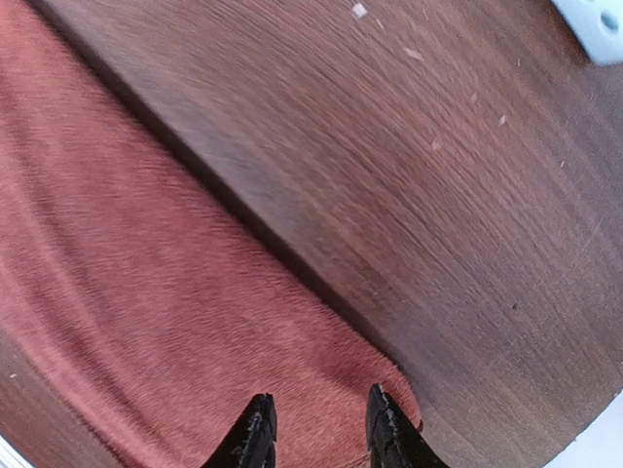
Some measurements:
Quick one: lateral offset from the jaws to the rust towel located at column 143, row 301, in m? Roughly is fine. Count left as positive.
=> 0.07
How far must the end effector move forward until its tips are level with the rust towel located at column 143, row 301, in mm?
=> 34
